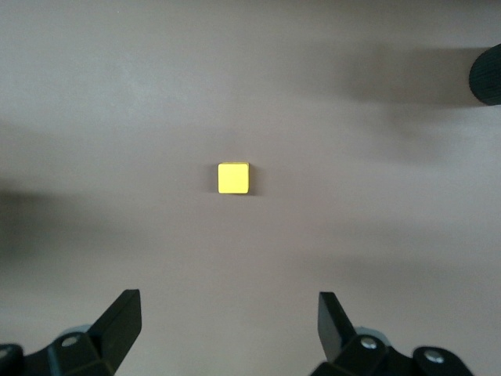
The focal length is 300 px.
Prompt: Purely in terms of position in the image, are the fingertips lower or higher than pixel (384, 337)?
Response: Higher

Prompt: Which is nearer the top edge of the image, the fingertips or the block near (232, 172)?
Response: The block near (232, 172)

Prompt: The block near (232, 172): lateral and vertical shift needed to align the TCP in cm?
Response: Left by 2.0 centimeters / up by 4.7 centimeters

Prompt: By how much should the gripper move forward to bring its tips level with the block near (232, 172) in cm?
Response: Around 34.7 centimeters

